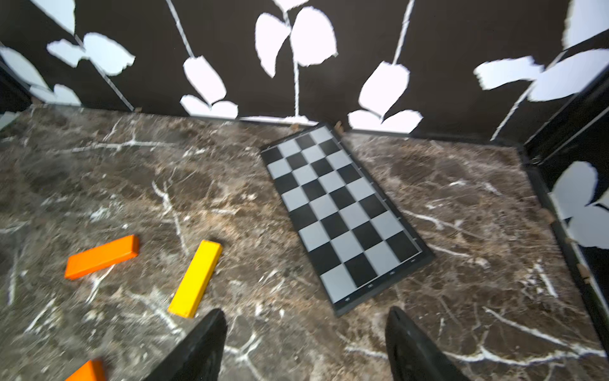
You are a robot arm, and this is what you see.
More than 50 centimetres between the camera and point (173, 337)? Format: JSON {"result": false}
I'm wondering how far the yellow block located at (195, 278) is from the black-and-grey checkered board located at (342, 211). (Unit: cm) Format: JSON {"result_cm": 21.2}
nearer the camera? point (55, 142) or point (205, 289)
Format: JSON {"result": "point (205, 289)"}
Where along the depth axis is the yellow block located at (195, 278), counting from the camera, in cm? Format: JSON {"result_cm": 27.8}
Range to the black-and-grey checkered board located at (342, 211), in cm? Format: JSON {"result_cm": 30.1}
